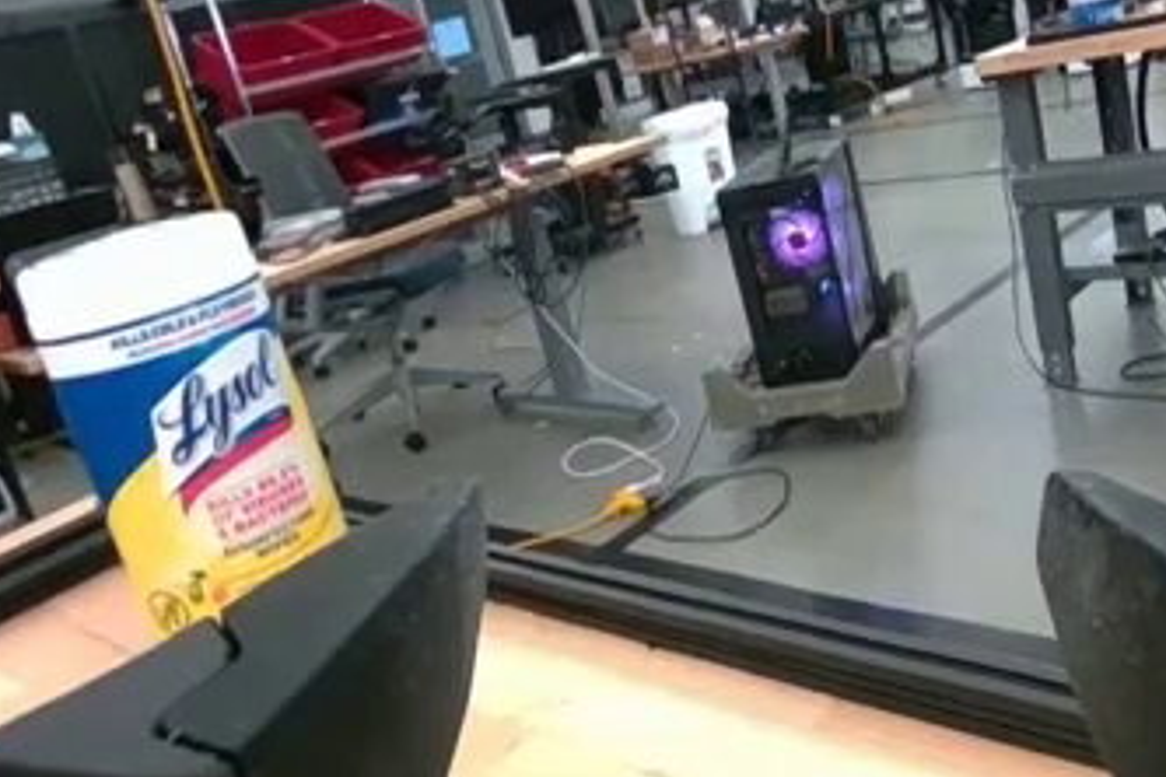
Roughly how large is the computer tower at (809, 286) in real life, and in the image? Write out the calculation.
Physical size: about 48.6 cm
Edge pixels: (783, 170), (831, 378)
Size in pixels = sqrt((831 - 783)^2 + (378 - 170)^2) = 213 px
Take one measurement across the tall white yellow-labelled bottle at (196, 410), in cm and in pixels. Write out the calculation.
Physical size: about 9.9 cm
Edge pixels: (80, 454), (290, 375)
Size in pixels = sqrt((290 - 80)^2 + (454 - 375)^2) = 224 px
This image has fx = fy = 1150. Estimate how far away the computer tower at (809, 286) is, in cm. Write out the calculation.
Distance = focal length * physical size / size in pixels = 1150 * 48.6 / 213 = 262.4 cm
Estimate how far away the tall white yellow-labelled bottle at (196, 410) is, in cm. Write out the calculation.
Distance = focal length * physical size / size in pixels = 1150 * 9.9 / 224 = 50.8 cm
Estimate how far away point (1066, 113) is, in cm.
269.9
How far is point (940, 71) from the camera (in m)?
4.88
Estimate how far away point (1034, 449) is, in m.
2.34
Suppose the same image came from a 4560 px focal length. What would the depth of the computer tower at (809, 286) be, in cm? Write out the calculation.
Distance = focal length * physical size / size in pixels = 4560 * 48.6 / 213 = 1040.5 cm
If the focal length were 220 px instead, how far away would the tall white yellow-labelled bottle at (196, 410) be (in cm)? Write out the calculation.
Distance = focal length * physical size / size in pixels = 220 * 9.9 / 224 = 9.7 cm
